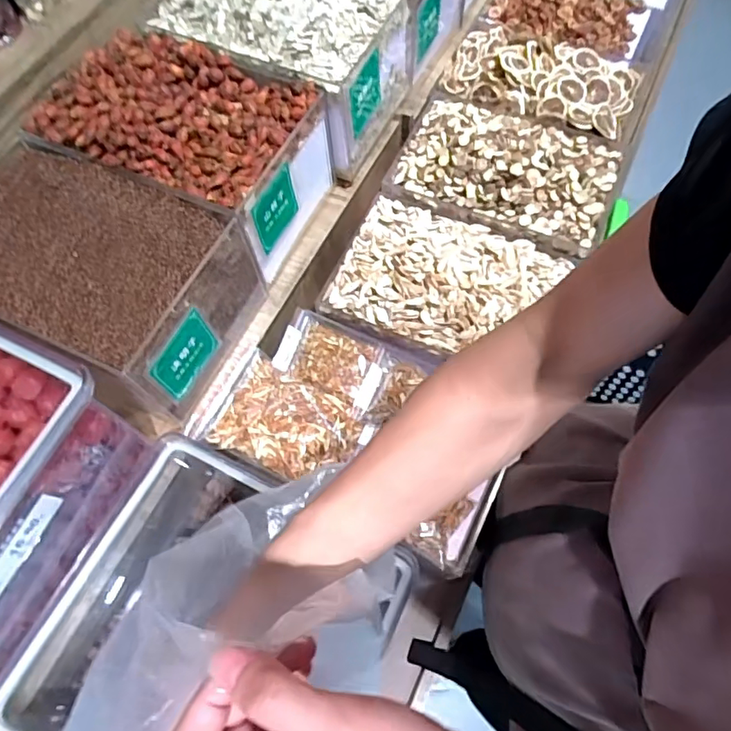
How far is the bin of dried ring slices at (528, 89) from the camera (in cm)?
81.5
